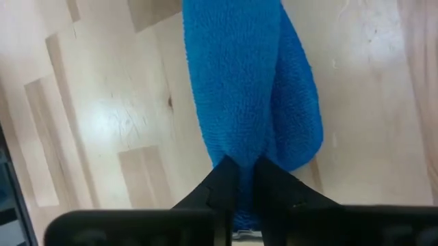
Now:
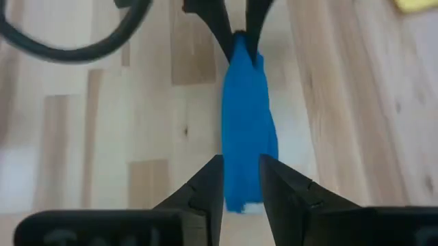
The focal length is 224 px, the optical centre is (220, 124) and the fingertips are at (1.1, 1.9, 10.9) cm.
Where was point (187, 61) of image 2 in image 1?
out of view
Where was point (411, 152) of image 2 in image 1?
out of view
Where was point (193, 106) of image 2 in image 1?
[170, 58]
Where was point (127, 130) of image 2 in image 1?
[105, 111]
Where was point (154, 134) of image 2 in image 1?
[134, 113]
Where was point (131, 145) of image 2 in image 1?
[115, 131]
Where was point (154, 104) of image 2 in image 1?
[123, 69]
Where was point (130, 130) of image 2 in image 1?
[108, 111]
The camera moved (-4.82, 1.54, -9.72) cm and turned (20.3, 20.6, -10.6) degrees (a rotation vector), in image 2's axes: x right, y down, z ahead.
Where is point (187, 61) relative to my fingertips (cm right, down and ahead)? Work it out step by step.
Same point in image 1: out of view, so can't triangulate
Depth ≈ 23.4 cm
Right of the camera = (x - centre x) * depth / focal length = (187 - 220) * 23.4 / 224 = -3.4 cm
Down from the camera = (y - centre y) * depth / focal length = (61 - 124) * 23.4 / 224 = -6.6 cm
Offset = (right, down, depth) - fingertips = (-3.4, -6.6, 23.4) - (1.1, 1.9, 10.9) = (-4.5, -8.5, 12.5) cm
Would closing now pinch that exact spot? no
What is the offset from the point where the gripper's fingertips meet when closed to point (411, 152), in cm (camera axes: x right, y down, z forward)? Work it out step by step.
Same point in image 1: out of view, so can't triangulate
Depth ≈ 21.2 cm
Right of the camera ≈ 18.4 cm
Down from the camera ≈ 2.7 cm
Offset = (right, down, depth) - fingertips = (18.4, 2.7, 21.2) - (1.1, 1.9, 10.9) = (17.3, 0.8, 10.3) cm
Would closing now pinch that exact spot? no
